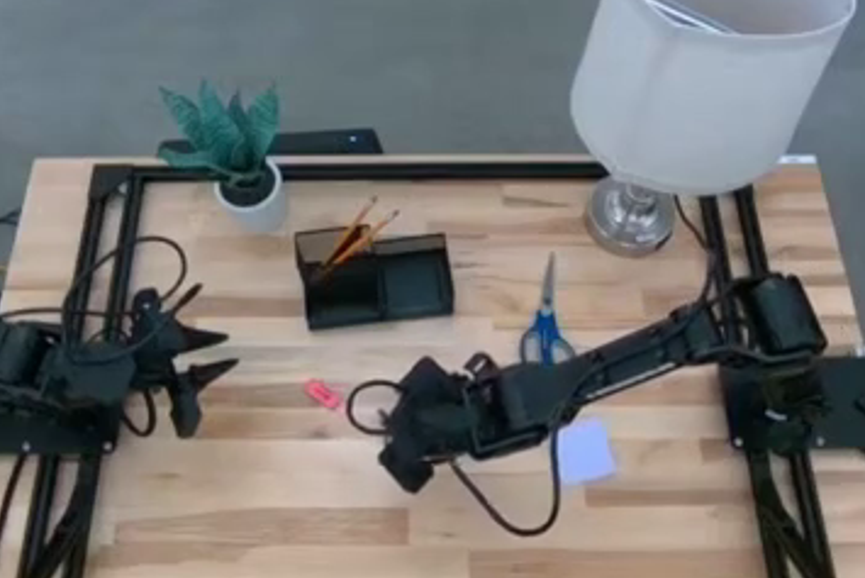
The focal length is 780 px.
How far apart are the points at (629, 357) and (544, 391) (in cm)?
8.9
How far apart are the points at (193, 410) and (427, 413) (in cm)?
28.1
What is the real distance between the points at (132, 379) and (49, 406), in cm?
10.9
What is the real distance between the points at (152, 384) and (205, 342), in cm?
9.5
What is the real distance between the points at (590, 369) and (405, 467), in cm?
26.4
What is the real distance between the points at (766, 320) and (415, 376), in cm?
37.1
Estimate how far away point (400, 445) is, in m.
0.803
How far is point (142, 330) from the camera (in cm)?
87.1
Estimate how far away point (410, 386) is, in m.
0.873
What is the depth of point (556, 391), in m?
0.739
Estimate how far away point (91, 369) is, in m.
0.785
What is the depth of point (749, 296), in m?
0.705
